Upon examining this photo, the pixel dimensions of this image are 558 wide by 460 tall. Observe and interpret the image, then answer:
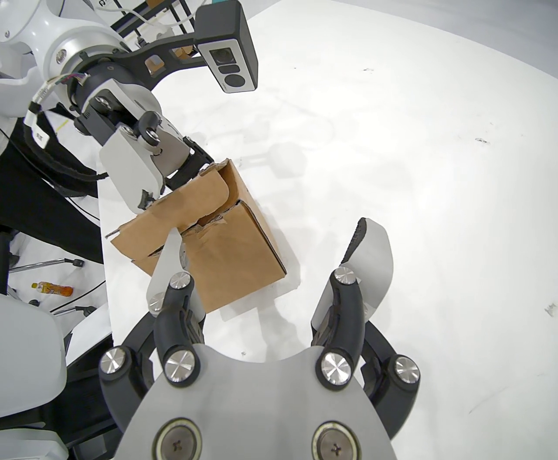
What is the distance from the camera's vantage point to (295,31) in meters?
0.373

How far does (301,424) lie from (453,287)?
6.70 inches

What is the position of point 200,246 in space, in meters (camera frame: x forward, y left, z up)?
(0.144, 0.043, -0.013)

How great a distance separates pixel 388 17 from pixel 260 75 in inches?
9.02

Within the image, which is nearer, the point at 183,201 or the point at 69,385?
the point at 183,201

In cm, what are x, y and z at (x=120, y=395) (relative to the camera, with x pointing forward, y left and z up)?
(6.3, 4.4, -5.1)

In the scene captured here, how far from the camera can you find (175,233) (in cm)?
12.5

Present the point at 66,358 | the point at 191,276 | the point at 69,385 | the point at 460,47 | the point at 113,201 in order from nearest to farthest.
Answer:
1. the point at 191,276
2. the point at 460,47
3. the point at 113,201
4. the point at 69,385
5. the point at 66,358

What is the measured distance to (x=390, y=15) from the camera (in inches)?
11.93

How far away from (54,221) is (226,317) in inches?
33.34

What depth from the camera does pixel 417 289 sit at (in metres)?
0.158

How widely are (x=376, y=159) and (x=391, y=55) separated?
0.189 m

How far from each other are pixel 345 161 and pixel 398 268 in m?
0.123

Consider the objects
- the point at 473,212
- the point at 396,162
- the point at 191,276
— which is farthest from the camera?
the point at 396,162

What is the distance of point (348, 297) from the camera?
0.235 ft

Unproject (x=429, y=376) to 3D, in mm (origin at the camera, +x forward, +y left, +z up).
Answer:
(135, -115, -102)

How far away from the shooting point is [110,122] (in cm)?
11.7

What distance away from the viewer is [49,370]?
10.96 inches

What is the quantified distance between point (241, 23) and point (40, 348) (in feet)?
1.499

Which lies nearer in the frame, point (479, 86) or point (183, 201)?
point (183, 201)

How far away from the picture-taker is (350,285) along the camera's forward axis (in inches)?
2.97

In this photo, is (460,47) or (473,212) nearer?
(473,212)

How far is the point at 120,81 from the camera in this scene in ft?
0.490
